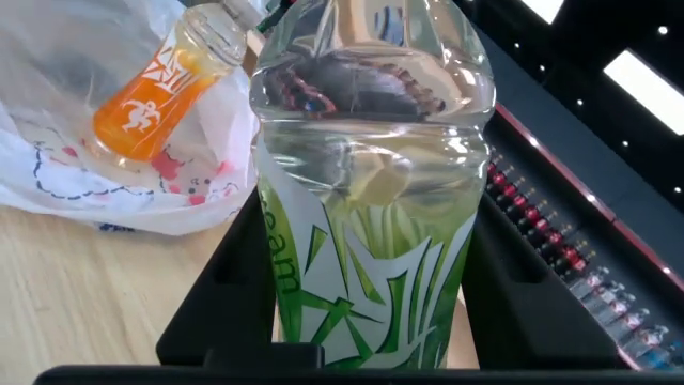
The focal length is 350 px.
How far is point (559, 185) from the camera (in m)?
1.718
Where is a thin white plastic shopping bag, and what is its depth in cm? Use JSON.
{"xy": [79, 44], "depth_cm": 37.2}
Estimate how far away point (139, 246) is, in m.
0.306
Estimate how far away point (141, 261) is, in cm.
29.8
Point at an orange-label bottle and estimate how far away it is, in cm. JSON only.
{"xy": [136, 119], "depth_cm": 33.3}
